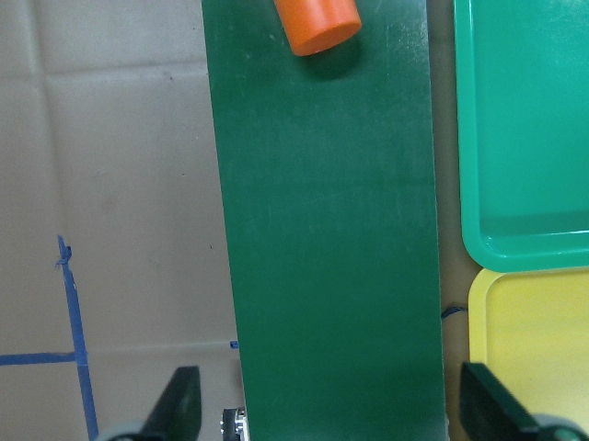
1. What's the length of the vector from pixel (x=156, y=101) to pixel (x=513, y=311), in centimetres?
about 36.1 cm
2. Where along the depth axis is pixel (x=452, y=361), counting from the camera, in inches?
about 15.2 in
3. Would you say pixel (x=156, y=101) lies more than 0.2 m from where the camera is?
yes
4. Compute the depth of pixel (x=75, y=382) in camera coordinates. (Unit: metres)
about 0.394 m
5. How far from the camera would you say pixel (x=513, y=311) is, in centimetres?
about 37.7 cm
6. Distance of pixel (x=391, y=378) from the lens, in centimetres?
about 31.3 cm
